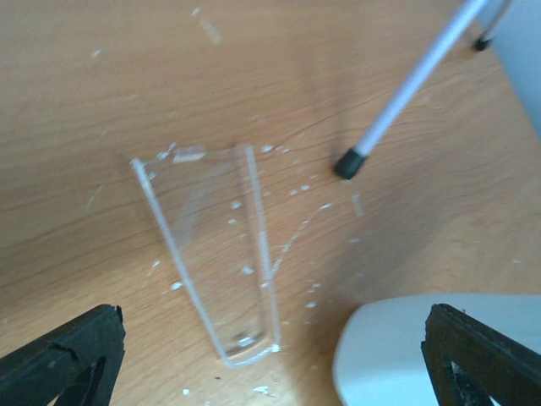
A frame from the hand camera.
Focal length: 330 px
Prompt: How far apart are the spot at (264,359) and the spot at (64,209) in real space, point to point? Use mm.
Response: 152 mm

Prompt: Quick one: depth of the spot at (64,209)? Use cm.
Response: 18.4 cm

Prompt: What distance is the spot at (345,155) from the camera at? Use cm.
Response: 27.6 cm

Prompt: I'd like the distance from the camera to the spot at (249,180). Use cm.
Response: 24.6 cm

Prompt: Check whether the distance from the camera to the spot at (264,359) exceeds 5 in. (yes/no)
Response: yes

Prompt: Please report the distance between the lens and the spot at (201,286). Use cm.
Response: 20.9 cm

